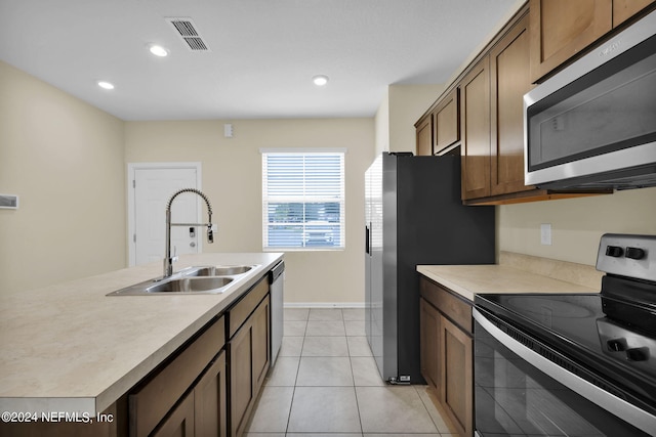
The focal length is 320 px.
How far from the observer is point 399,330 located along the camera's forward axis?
7.50 feet

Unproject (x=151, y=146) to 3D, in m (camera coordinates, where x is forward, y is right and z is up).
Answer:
(4.57, -2.55, 1.03)

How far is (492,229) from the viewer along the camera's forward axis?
229 centimetres

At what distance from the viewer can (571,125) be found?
3.67 ft

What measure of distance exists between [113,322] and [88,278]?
3.09 ft

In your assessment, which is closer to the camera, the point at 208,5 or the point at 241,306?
the point at 241,306

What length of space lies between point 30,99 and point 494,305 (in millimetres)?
4336

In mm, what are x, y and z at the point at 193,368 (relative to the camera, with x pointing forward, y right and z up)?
(1069, -454, -508)

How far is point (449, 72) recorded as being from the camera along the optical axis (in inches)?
125

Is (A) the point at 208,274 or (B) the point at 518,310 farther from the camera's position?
(A) the point at 208,274

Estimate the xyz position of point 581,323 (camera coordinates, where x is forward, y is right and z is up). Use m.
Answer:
(1.00, 0.80, -0.33)

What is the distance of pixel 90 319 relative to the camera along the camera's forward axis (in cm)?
103

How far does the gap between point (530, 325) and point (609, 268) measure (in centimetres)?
52

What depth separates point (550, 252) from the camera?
5.91 ft

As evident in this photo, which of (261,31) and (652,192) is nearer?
(652,192)

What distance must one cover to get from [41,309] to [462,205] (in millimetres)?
2341

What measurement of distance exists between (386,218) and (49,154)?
11.8 ft

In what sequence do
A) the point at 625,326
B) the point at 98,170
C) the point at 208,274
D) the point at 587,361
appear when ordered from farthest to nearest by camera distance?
the point at 98,170 → the point at 208,274 → the point at 625,326 → the point at 587,361

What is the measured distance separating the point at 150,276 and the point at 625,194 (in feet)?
7.82

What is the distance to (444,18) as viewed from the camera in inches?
92.4

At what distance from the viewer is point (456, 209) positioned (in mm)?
2283

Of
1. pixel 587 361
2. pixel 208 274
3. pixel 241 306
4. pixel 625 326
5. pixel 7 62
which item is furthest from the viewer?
pixel 7 62

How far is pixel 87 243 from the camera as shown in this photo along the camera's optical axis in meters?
3.89
